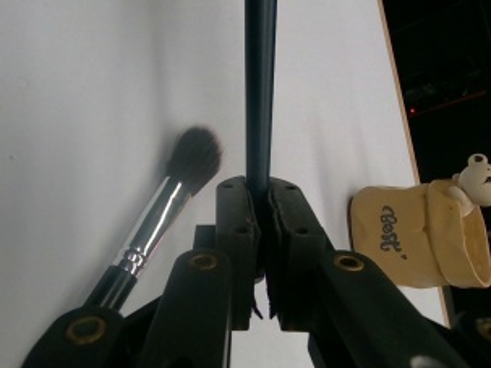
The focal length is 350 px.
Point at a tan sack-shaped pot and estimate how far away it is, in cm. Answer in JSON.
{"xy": [423, 242], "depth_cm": 23.2}
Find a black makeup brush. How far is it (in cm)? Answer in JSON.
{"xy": [195, 158], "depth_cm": 16.4}
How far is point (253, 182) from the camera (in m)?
0.101
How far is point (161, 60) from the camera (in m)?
0.174
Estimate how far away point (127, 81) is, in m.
0.156
